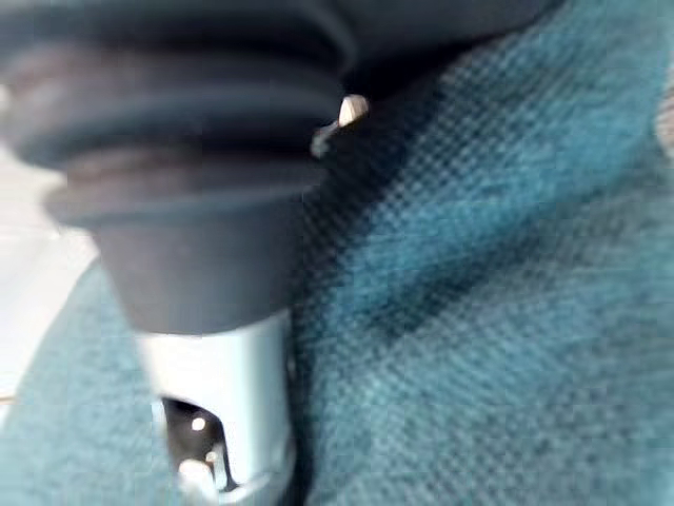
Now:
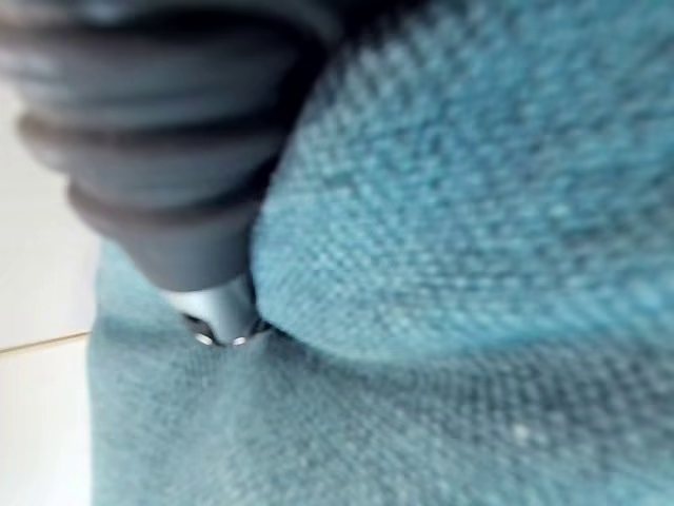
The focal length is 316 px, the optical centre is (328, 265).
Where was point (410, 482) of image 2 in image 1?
out of view
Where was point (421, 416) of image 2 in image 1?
out of view
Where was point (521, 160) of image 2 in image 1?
out of view
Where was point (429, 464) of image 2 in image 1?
out of view
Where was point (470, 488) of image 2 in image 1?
out of view
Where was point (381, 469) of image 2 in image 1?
out of view
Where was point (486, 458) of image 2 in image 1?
out of view
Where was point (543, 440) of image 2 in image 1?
out of view
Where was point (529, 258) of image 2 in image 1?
out of view
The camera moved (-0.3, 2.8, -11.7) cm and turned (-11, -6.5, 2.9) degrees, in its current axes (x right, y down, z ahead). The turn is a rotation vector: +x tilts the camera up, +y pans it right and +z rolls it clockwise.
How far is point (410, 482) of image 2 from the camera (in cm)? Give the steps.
Same point in image 1: out of view, so can't triangulate
Depth by eye ≈ 6.9 cm
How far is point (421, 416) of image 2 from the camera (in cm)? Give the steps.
Same point in image 1: out of view, so can't triangulate
Depth by eye ≈ 7.0 cm
